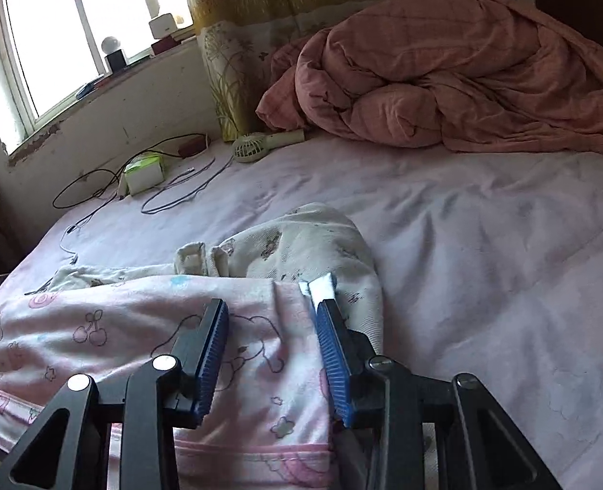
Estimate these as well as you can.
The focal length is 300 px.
| lens-to-spot at (378, 235) distance | 29 cm |
| distance from camera to the spot at (82, 186) | 83 cm |
| the spot at (40, 97) depth estimate | 77 cm |
| the spot at (180, 412) distance from viewpoint | 6 cm |
